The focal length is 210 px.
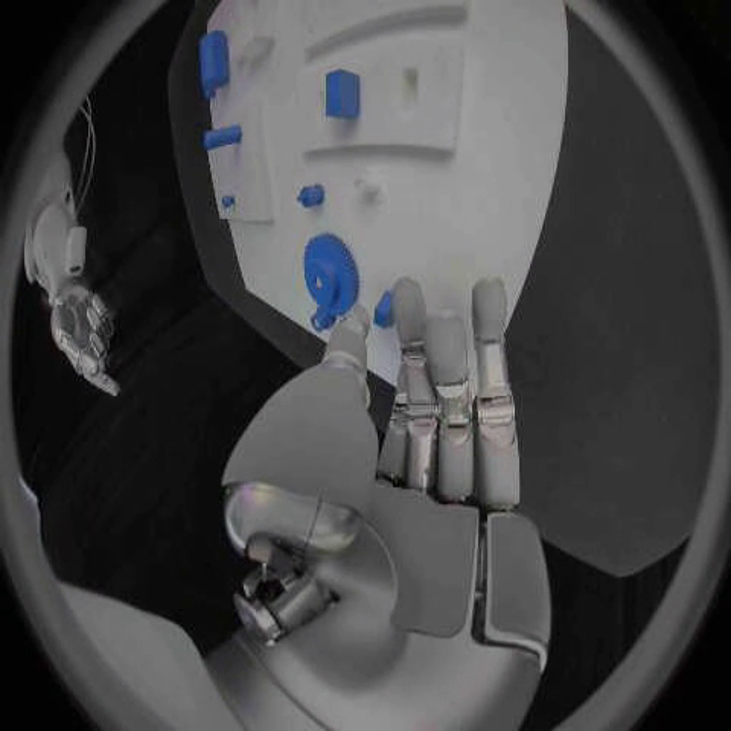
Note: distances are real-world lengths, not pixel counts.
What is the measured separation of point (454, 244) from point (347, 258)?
0.083 m

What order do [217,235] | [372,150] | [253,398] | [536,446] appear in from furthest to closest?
1. [253,398]
2. [217,235]
3. [536,446]
4. [372,150]

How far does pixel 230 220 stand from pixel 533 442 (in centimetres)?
44.2

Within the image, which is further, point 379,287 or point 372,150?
point 379,287

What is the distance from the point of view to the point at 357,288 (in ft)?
0.575

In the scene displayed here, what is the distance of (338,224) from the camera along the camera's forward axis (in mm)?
155

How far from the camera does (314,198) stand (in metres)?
0.140

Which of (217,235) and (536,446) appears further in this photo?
(217,235)

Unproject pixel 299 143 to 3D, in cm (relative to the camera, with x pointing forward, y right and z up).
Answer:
(13.0, -5.8, 14.9)

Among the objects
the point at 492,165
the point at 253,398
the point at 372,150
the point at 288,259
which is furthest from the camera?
the point at 253,398

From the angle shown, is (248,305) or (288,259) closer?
(288,259)

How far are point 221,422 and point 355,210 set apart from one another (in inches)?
28.12

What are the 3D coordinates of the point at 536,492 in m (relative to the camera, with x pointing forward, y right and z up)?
(0.170, 0.188, -0.112)

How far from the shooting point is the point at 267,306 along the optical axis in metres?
0.322

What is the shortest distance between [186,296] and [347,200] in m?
1.428

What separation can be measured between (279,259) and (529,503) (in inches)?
15.10

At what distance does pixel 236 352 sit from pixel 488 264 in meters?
0.968

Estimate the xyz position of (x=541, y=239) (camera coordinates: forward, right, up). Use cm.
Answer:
(8.6, 9.9, 5.8)

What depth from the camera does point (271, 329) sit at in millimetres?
356

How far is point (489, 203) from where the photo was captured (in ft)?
0.299

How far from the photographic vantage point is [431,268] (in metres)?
0.134

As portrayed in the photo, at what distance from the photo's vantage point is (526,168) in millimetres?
70

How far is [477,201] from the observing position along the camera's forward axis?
9.5 centimetres
